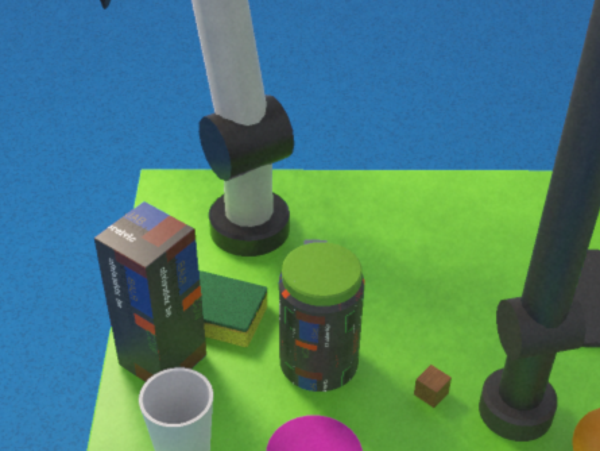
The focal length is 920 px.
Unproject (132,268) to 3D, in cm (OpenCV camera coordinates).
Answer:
(-16.1, 4.1, 88.3)

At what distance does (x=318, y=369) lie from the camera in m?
0.969

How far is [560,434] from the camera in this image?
3.162ft

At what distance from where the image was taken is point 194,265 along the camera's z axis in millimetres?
939

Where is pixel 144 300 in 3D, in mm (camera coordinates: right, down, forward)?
(-153, 74, 904)

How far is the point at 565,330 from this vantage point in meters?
0.863

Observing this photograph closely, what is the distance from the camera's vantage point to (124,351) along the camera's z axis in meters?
0.998

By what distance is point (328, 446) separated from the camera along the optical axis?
37.18 inches

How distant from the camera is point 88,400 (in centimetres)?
188.2

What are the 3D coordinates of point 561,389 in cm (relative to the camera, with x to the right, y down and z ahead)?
(28.6, 17.9, 100.8)

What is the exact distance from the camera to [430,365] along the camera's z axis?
0.996 metres

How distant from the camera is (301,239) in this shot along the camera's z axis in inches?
46.66
